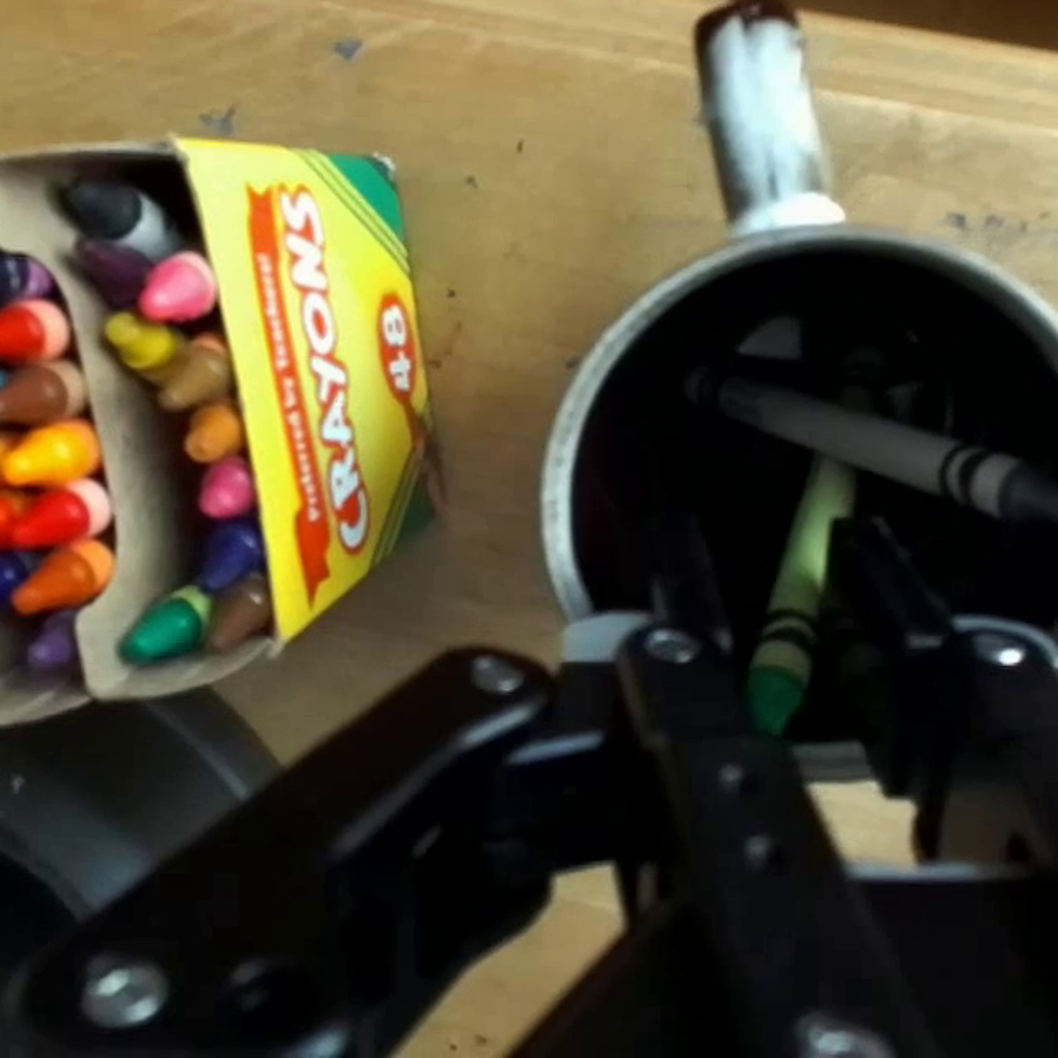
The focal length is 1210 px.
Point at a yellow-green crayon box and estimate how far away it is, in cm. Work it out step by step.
Location: (330, 368)
Edges: (281, 146), (368, 573)
Size in the image = √((368 − 281)² + (573 − 146)²) = 436 px
True size ≈ 7.3 cm
Distance = focal length × true size ÷ size in the image = 1210 × 7.3 ÷ 436 = 20.3 cm
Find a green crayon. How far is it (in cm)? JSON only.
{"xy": [803, 572], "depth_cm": 17.2}
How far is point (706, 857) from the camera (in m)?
0.088
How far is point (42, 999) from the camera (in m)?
0.080
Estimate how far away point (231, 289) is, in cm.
17.1
